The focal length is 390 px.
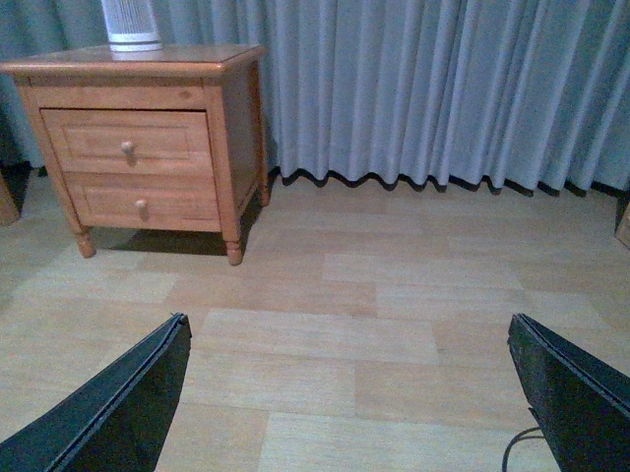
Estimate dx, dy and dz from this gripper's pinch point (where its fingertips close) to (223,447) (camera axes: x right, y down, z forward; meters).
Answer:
(-0.153, 0.307, 0.517)

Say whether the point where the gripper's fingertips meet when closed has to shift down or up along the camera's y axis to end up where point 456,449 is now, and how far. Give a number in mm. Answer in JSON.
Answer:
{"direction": "down", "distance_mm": 311}

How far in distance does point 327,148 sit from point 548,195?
824 mm

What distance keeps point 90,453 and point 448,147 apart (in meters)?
1.268

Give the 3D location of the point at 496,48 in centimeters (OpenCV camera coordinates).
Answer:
(49.0, -52.0, 105.0)

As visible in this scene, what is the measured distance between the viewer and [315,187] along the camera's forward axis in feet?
4.742

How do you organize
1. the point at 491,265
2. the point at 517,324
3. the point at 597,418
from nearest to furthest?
1. the point at 597,418
2. the point at 517,324
3. the point at 491,265

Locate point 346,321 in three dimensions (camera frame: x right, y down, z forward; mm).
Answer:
(71, 180, 879)

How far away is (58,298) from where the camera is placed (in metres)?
0.910

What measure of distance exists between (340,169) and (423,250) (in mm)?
402

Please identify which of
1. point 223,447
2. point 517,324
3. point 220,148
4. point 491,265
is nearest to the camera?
point 517,324

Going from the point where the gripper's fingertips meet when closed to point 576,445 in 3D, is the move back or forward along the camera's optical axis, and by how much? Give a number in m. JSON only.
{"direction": "back", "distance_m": 0.022}

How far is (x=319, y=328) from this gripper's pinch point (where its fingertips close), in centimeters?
77.4

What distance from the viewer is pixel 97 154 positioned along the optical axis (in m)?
0.849

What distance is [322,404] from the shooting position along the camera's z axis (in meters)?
0.688

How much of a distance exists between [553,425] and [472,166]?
125.2 cm

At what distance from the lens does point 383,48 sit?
1094 mm

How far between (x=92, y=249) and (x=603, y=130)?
1.440 meters

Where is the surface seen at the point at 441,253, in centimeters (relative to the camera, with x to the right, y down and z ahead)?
(35.9, 3.6, 111.5)

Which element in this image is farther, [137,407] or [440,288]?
[440,288]

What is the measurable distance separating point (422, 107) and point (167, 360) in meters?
1.216

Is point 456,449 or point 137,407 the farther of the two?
point 456,449

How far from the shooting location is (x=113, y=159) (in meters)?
0.854

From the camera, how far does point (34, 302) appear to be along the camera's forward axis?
2.954 ft

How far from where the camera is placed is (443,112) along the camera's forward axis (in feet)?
3.826

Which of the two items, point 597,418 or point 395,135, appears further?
point 395,135

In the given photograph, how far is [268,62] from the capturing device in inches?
44.47
